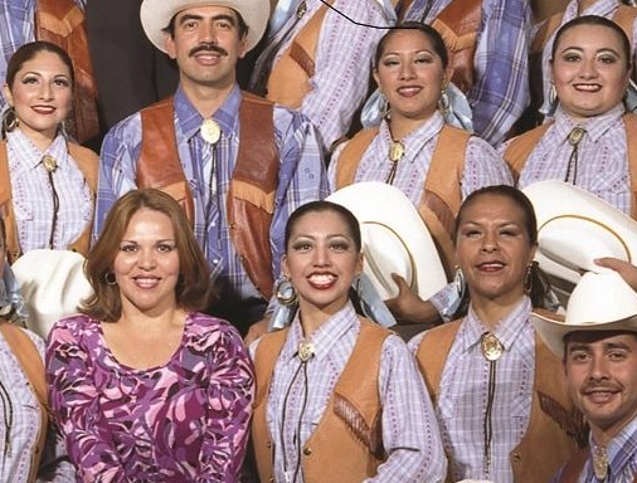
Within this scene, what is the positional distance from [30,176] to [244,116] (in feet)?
1.90

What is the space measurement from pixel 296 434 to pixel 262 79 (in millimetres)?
1504

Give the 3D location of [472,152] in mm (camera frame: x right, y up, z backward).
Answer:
(398, 229, -4555)

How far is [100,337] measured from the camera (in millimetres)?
3853

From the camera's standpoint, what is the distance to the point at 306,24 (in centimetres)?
500

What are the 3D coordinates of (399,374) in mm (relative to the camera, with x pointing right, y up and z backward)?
(179, -293, -3857)

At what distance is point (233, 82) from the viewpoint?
4.60 meters

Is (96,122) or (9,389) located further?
(96,122)

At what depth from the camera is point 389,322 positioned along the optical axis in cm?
425

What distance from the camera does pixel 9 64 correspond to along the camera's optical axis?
4653mm

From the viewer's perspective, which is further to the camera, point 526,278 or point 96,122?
point 96,122

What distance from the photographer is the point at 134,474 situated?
147 inches

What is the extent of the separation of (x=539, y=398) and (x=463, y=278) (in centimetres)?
41

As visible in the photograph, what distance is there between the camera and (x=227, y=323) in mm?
3885

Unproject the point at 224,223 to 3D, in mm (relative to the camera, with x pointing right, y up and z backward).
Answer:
(-240, 47, -4471)

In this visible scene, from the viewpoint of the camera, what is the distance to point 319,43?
4935mm

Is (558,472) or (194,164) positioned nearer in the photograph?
(558,472)

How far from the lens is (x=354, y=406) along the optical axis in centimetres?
387

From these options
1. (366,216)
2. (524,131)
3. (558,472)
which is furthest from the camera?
(524,131)

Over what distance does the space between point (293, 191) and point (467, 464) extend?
0.92 meters

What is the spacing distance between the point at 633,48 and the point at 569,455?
1470mm

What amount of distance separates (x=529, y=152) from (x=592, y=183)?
237 millimetres

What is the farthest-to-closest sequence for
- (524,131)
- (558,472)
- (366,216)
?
(524,131) → (366,216) → (558,472)
